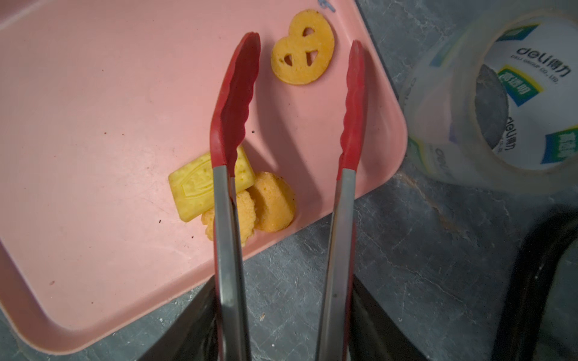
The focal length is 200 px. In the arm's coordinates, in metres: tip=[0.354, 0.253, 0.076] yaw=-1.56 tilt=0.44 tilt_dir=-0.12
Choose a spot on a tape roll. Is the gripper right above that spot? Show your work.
Tape roll: pixel (500, 94)
Going straight down, the gripper lands at: (280, 241)
Offset right in the image ≈ 0.169 m
Offset up in the image ≈ 0.108 m
Image right, in the arm's axes = (cos(yaw), sin(yaw)) = (cos(-1.56), sin(-1.56)) = (0.011, -1.000)
Image up, in the arm's axes = (-sin(yaw), cos(yaw)) = (1.000, 0.011)
Move = offset right * image right + offset up * image up = 0.169 * (0.011, -1.000) + 0.108 * (1.000, 0.011) = (0.110, -0.168) m
Goal = tip + move = (0.354, 0.253) + (0.110, -0.168) = (0.464, 0.085) m
Length of the move = sqrt(0.110^2 + (-0.168)^2) = 0.201 m
Lined up (within 0.02 m)? 0.201 >= 0.02, so no
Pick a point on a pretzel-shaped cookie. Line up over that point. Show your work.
Pretzel-shaped cookie: pixel (301, 47)
Going straight down, the gripper lands at: (280, 241)
Offset right in the image ≈ 0.013 m
Offset up in the image ≈ 0.132 m
Image right, in the arm's axes = (cos(yaw), sin(yaw)) = (cos(-1.56), sin(-1.56)) = (0.011, -1.000)
Image up, in the arm's axes = (-sin(yaw), cos(yaw)) = (1.000, 0.011)
Move = offset right * image right + offset up * image up = 0.013 * (0.011, -1.000) + 0.132 * (1.000, 0.011) = (0.132, -0.012) m
Goal = tip + move = (0.354, 0.253) + (0.132, -0.012) = (0.486, 0.241) m
Length of the move = sqrt(0.132^2 + (-0.012)^2) = 0.133 m
Lined up to begin with (within 0.02 m)? 0.133 >= 0.02, so no
